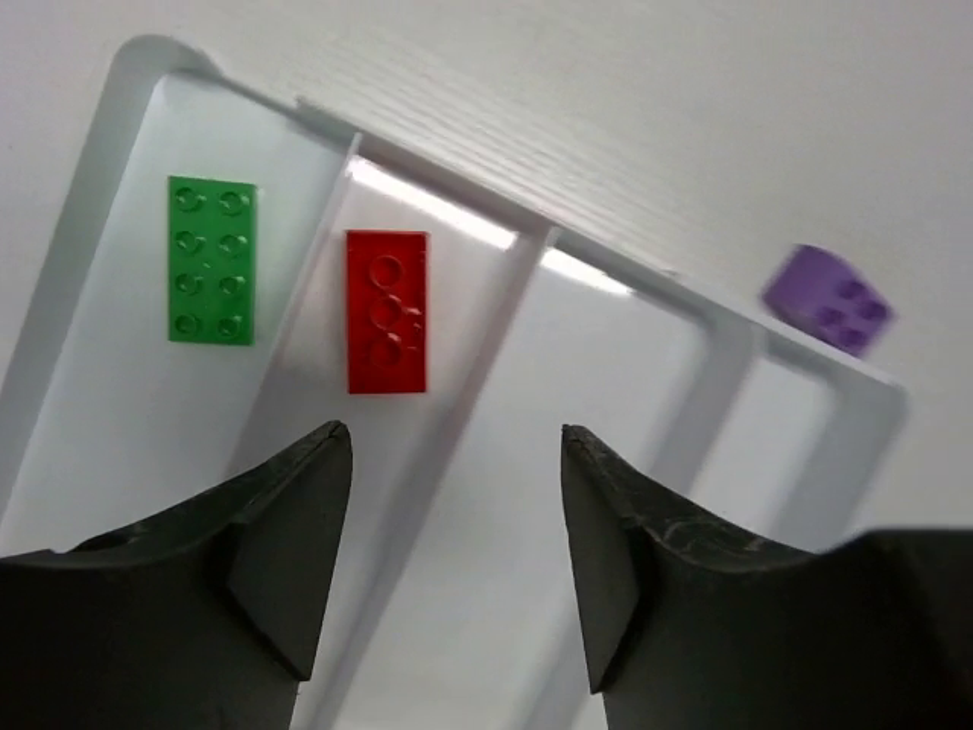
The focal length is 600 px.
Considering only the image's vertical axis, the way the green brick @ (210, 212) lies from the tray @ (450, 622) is up.
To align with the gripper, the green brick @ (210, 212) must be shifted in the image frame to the right.
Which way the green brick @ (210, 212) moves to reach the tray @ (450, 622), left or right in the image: right.
